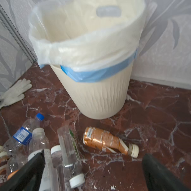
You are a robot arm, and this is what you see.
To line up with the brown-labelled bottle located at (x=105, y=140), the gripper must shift right.
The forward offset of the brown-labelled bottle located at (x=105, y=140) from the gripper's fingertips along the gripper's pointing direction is 166 mm.
